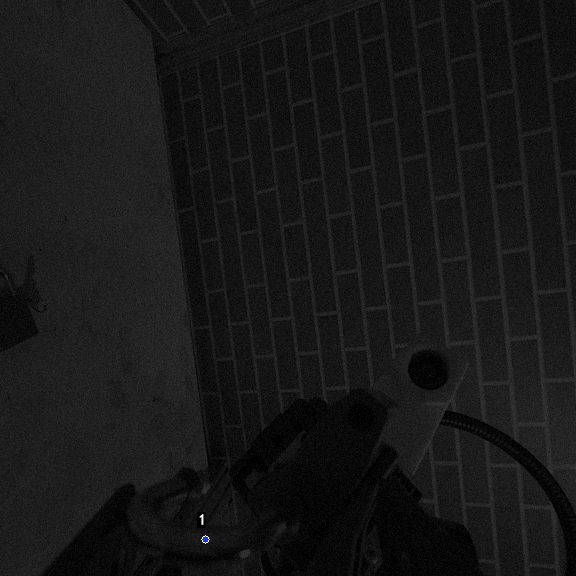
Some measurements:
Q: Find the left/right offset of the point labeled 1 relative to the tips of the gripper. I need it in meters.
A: Left 0.010 m
